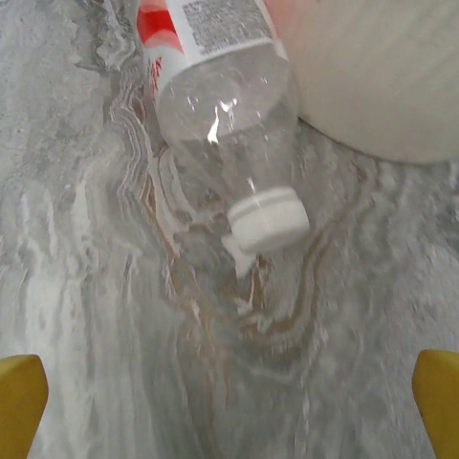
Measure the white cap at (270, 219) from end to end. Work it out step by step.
Real size: about 3.1 cm
Opposite edges: (232, 233), (304, 208)
Apparent size = sqrt((304 - 232)^2 + (233 - 208)^2) = 76 px
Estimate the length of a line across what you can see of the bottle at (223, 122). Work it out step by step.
Real size: about 6.3 cm
Opposite edges: (162, 133), (297, 109)
Apparent size = sqrt((297 - 162)^2 + (133 - 109)^2) = 137 px
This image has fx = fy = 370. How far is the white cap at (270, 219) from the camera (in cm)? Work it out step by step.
Depth = focal length * real size / apparent size = 370 * 3.1 / 76 = 15.1 cm
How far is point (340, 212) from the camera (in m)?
0.208
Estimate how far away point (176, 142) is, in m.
0.161
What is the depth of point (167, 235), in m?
0.180
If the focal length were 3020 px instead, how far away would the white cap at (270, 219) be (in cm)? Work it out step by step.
Depth = focal length * real size / apparent size = 3020 * 3.1 / 76 = 123.2 cm
